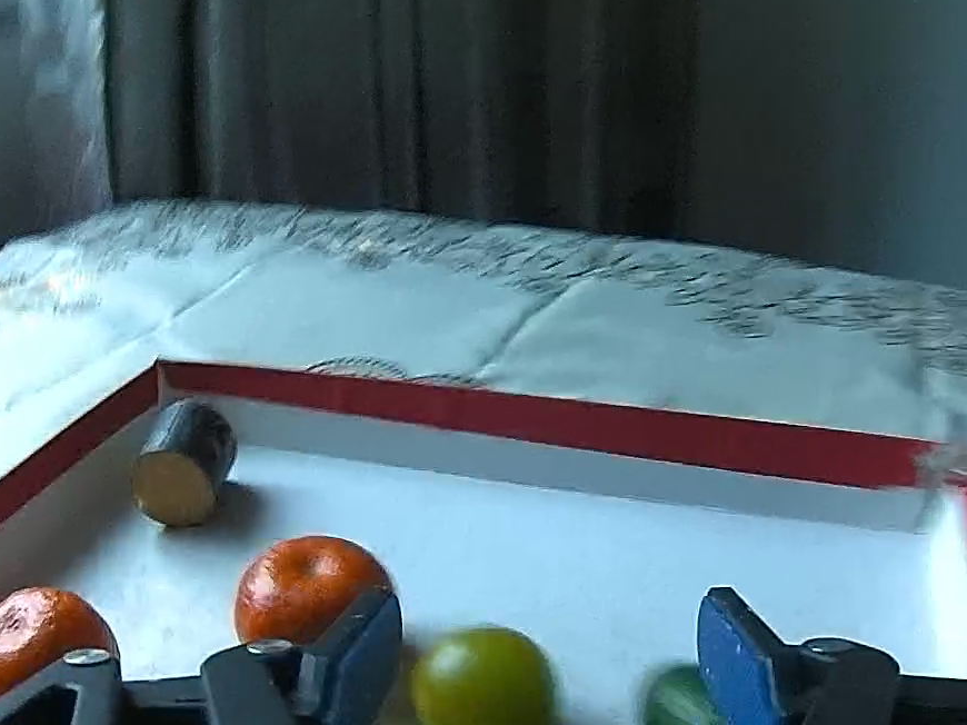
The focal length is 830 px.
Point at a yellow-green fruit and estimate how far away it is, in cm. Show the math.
Position in the image: (484, 682)
Opposite edges: (419, 655), (555, 718)
Size in pixels = √((555 - 419)² + (718 - 655)²) = 150 px
Actual size ≈ 3.6 cm
Depth = focal length × actual size / size in pixels = 830 × 3.6 / 150 = 19.9 cm
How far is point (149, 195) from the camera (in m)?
0.735
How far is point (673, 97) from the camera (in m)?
1.201
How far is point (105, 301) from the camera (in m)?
0.474
